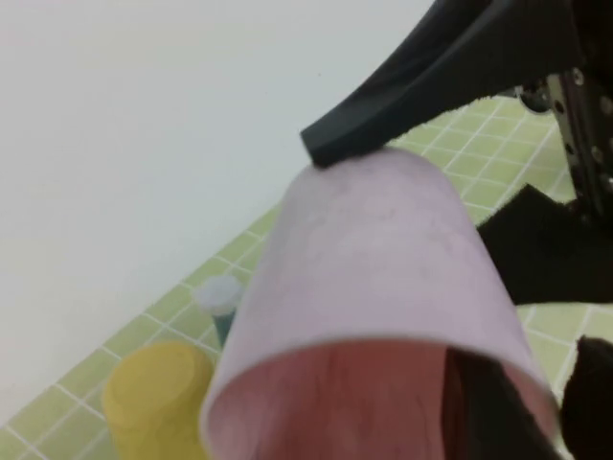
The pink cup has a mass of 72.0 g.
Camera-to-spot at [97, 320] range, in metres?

0.523 m

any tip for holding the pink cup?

Grip gently, don't squash the wall.

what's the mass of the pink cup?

72.0 g

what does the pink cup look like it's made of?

It looks like smooth plastic.

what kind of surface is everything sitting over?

A pale green surface marked with a grid of light lines.

